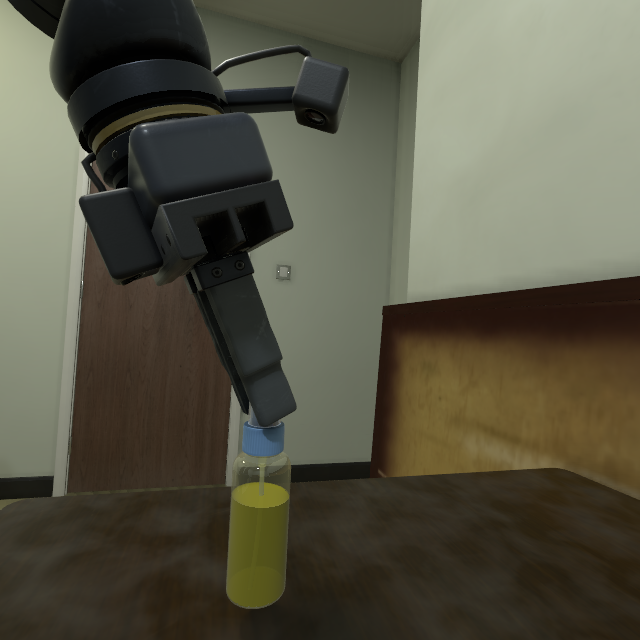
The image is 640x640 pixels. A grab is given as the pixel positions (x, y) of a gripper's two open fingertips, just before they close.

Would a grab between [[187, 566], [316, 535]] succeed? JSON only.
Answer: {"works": true}

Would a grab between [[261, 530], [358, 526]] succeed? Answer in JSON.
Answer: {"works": false, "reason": "finger_hits_object"}

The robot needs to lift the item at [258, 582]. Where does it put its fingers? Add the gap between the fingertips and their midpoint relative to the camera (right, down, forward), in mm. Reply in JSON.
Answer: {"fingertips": [[206, 550], [307, 548]], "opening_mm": 54, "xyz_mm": [-34, 124, 194]}

